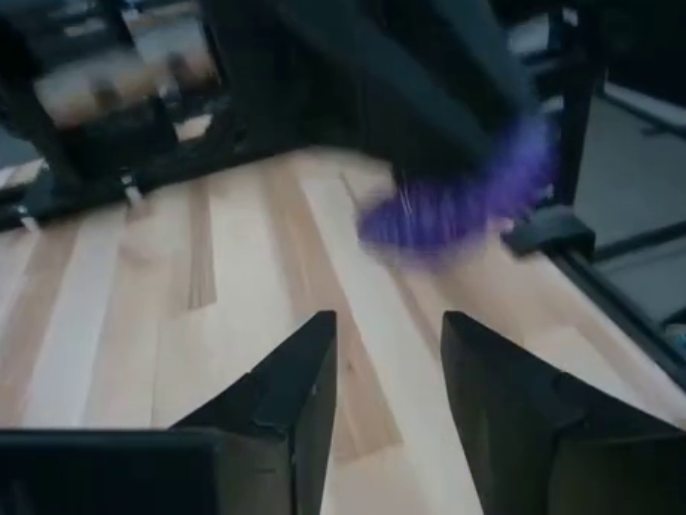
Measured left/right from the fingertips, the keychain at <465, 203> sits 12 mm right.
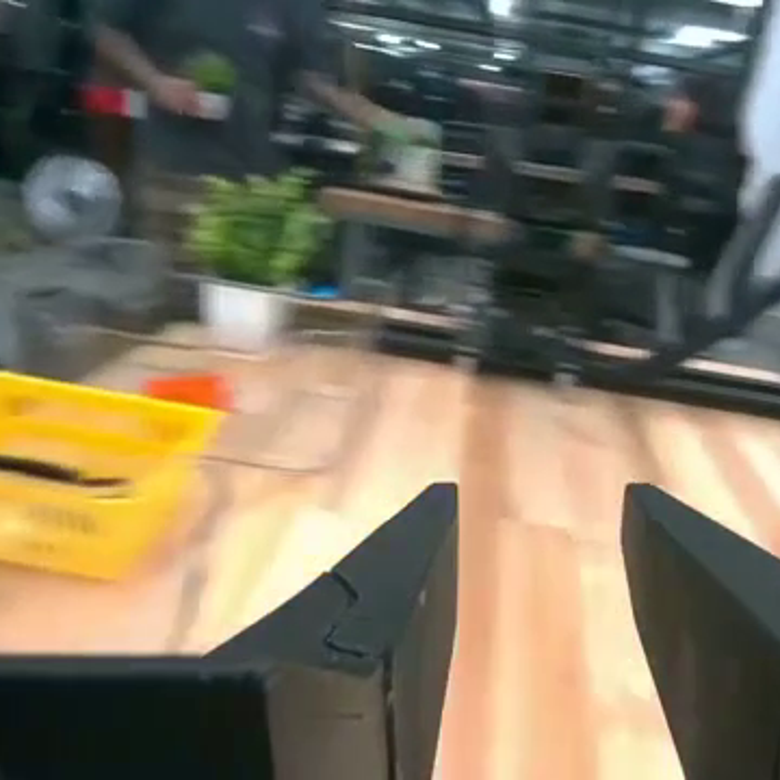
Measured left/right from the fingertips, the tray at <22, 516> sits 229 mm left.
